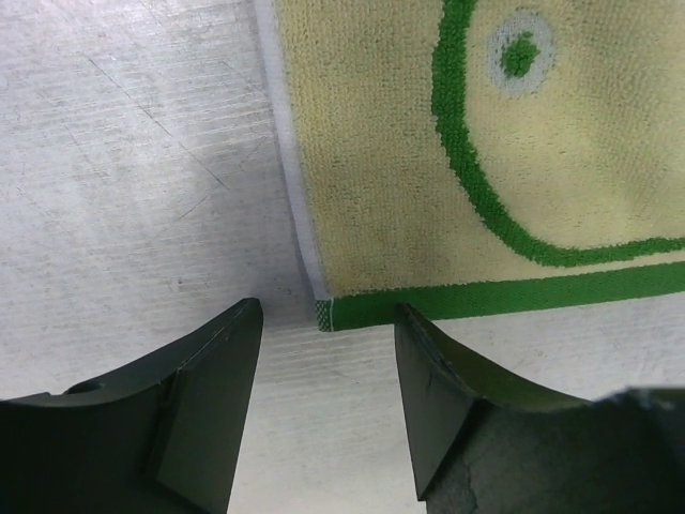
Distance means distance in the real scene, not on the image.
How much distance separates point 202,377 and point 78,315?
0.083 metres

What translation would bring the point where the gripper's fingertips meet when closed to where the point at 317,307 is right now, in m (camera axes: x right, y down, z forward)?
(-0.003, 0.000, 0.004)

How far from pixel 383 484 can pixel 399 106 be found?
188 mm

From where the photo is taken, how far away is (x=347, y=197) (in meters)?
0.133

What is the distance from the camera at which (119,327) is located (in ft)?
0.494

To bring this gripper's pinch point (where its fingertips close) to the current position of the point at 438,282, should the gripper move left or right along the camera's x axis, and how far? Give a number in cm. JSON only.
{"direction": "right", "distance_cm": 4.0}

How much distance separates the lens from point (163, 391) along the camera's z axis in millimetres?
73

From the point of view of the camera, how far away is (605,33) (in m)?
0.114

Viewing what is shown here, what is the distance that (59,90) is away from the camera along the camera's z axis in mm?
110

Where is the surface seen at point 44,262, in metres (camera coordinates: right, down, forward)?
(-0.096, 0.000, 0.135)

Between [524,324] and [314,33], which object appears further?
[524,324]

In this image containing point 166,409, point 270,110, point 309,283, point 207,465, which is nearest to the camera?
point 166,409

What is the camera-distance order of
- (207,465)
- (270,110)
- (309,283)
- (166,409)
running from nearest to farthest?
1. (166,409)
2. (207,465)
3. (270,110)
4. (309,283)

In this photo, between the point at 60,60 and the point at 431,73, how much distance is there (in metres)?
0.097

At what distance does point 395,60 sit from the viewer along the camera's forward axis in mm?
113

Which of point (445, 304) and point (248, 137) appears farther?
point (445, 304)

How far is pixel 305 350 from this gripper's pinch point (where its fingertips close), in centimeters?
2.5

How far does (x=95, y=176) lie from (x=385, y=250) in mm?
92

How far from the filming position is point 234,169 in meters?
0.125

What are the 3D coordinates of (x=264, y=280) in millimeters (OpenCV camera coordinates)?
(-26, 6, 146)

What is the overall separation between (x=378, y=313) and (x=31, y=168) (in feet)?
0.388

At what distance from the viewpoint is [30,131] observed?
11.4 centimetres

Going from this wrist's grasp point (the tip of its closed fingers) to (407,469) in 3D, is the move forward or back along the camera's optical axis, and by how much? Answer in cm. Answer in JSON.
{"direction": "forward", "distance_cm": 6.3}

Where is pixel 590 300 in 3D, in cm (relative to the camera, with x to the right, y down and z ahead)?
(9.8, 1.5, 16.3)

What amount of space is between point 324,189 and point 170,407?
78 millimetres

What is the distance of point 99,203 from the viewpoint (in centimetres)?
12.7

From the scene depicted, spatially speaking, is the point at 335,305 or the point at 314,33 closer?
the point at 314,33
